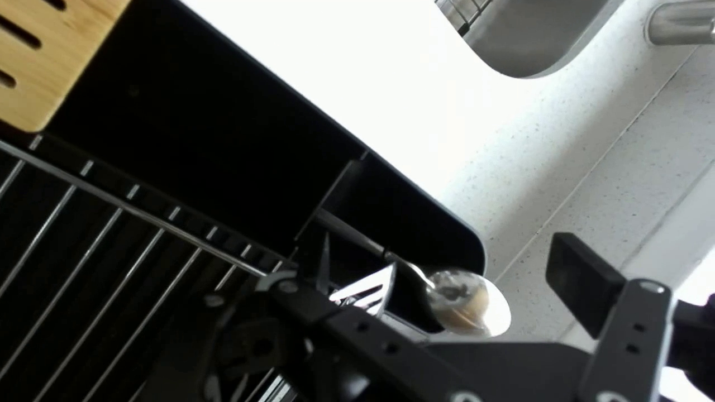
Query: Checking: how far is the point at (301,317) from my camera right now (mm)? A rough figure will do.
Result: 99
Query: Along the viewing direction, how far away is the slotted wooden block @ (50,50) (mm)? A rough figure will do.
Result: 121
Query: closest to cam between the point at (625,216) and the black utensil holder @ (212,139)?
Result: black utensil holder @ (212,139)
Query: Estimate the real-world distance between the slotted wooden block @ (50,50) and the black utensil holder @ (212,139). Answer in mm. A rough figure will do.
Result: 54
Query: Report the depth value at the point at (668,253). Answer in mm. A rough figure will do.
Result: 382
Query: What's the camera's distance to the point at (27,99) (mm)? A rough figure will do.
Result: 122
